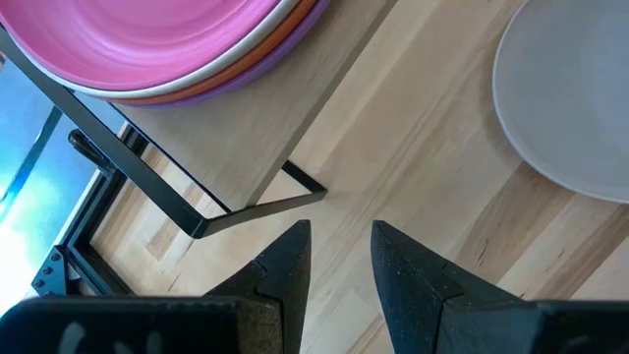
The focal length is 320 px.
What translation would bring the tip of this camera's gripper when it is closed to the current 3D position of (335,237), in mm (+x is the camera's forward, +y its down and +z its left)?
(187, 34, -7)

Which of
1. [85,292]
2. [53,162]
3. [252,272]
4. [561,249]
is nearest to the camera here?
[252,272]

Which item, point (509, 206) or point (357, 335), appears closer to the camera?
point (509, 206)

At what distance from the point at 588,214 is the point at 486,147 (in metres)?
0.09

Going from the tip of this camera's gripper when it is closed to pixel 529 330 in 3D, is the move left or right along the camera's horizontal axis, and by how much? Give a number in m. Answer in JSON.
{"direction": "right", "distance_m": 0.017}

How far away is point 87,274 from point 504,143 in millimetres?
447

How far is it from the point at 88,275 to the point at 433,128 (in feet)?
1.31

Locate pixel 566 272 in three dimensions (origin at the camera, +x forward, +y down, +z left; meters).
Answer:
(0.243, 0.072, -0.193)

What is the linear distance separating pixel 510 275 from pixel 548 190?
0.244 feet

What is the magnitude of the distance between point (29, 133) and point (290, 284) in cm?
53.0

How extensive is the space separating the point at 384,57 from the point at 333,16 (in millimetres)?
153

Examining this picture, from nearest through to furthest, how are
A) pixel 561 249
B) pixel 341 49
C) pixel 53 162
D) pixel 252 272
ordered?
pixel 252 272 < pixel 341 49 < pixel 561 249 < pixel 53 162

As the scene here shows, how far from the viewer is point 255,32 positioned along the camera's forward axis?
114 mm

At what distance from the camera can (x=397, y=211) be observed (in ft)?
0.92

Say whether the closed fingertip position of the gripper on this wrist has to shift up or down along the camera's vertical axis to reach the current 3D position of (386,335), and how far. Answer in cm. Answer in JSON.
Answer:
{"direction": "down", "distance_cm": 11.9}

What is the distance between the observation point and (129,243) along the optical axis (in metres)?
0.37

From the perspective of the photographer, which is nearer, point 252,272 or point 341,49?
point 252,272

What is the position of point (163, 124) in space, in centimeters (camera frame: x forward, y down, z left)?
(17.2, -3.0, 8.3)

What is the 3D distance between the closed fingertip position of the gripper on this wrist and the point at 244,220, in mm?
53

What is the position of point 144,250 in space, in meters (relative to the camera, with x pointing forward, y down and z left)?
(0.359, 0.080, 0.195)

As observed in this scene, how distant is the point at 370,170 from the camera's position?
29.0 cm

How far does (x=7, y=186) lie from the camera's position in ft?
1.42

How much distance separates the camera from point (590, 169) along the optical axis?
24.0cm

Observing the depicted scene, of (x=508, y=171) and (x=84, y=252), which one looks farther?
(x=84, y=252)

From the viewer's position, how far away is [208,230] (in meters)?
0.12

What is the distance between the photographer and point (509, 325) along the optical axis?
0.141 ft

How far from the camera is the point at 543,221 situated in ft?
0.82
